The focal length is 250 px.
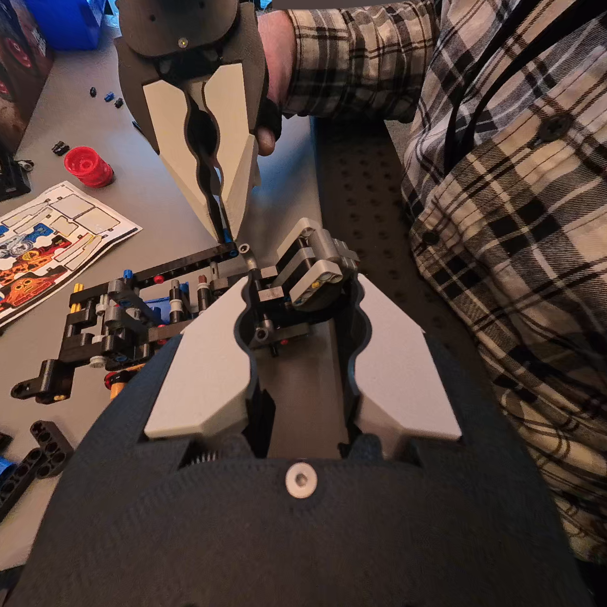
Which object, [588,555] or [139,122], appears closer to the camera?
[139,122]

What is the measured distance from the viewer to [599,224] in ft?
0.35

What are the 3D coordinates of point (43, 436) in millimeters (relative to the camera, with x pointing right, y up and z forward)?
(-150, -76, 147)

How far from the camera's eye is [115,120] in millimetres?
317

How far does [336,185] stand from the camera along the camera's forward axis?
0.26 m

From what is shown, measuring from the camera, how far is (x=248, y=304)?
0.380 ft

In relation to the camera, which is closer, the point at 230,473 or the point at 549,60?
the point at 230,473

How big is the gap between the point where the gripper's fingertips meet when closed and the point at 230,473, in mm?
114

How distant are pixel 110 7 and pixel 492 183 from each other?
30.81 inches

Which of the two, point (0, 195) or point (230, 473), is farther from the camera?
point (0, 195)

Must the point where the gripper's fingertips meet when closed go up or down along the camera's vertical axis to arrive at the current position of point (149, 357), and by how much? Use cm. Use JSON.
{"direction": "down", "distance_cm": 4.4}

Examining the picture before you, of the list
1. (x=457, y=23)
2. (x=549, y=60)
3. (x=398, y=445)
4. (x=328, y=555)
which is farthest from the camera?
(x=457, y=23)

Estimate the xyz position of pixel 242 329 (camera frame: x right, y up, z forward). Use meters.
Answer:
(-0.024, -0.010, 0.098)

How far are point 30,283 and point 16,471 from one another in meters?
0.14

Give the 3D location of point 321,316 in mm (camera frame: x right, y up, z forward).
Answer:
(11, -8, 149)

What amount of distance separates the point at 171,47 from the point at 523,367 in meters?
0.29

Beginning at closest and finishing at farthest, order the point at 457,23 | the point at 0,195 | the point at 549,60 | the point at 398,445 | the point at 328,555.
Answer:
the point at 328,555
the point at 398,445
the point at 549,60
the point at 457,23
the point at 0,195

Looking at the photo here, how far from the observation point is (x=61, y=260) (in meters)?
0.21

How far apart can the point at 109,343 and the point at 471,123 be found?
238mm

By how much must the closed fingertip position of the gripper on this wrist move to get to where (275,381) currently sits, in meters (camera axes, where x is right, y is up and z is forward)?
(-0.020, -0.070, 0.027)

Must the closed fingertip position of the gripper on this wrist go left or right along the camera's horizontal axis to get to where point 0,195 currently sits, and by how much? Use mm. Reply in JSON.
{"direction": "left", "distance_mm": 281}

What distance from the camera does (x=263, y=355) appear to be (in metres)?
0.19

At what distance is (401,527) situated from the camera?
4.3cm

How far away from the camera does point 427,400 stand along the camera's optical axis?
6.8cm

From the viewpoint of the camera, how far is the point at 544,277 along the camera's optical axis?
0.408 feet

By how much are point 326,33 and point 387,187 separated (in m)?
0.14

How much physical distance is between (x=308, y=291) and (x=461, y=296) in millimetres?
123
